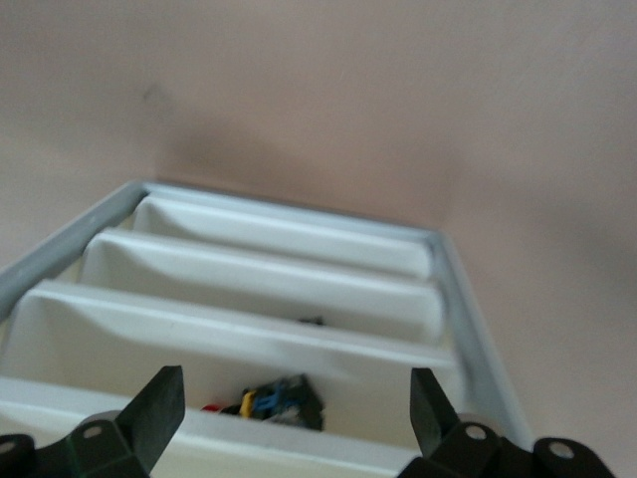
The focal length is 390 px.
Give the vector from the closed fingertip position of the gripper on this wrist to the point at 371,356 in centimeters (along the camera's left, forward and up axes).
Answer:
(-3.9, 5.6, -0.2)

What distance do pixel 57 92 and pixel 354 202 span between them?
269 mm

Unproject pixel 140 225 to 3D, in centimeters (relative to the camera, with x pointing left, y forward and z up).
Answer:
(15.5, 32.9, 1.5)

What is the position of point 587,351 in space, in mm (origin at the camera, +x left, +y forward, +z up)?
(-276, 396, -112)

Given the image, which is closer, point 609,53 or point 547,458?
point 547,458

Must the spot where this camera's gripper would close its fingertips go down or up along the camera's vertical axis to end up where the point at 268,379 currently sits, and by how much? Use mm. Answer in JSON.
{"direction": "down", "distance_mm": 22}

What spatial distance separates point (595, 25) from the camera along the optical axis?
0.26 m

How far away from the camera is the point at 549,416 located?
45.0cm

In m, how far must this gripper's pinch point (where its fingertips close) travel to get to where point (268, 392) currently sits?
0.08

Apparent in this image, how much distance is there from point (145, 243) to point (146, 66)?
0.14 meters

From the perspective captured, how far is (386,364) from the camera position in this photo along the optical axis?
221 mm

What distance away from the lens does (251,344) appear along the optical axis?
0.735 feet

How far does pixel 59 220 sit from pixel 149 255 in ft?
0.60

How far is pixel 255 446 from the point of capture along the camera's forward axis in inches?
6.82

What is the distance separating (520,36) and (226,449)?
312 millimetres

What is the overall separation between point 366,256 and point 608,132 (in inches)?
8.18

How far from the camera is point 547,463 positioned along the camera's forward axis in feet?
0.30

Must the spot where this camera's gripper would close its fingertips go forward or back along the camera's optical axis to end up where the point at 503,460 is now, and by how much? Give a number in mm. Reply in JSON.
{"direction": "back", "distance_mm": 66}

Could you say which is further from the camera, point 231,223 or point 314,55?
point 231,223

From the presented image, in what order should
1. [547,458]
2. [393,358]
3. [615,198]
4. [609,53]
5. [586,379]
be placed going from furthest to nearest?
1. [586,379]
2. [615,198]
3. [609,53]
4. [393,358]
5. [547,458]

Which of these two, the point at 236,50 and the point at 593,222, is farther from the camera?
the point at 593,222

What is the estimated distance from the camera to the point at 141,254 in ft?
0.92

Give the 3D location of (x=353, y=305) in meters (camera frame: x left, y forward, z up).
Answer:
(-0.024, 0.285, -0.046)

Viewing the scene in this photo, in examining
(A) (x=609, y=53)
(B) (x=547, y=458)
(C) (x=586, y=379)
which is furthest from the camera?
(C) (x=586, y=379)

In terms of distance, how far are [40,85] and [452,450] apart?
1.302ft

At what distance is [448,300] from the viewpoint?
273 mm

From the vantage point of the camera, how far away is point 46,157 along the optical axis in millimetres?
355
